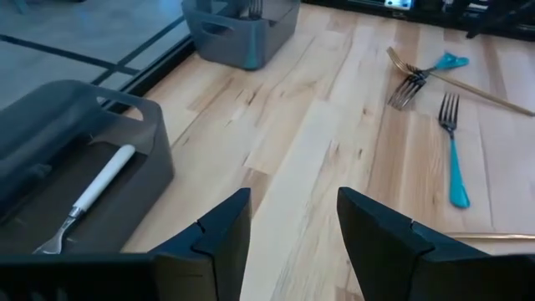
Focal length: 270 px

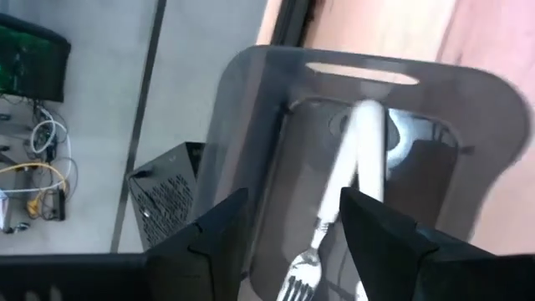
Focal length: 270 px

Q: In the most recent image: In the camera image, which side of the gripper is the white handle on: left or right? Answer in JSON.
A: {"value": "right"}
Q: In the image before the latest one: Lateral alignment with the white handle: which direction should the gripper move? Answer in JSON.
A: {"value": "left"}
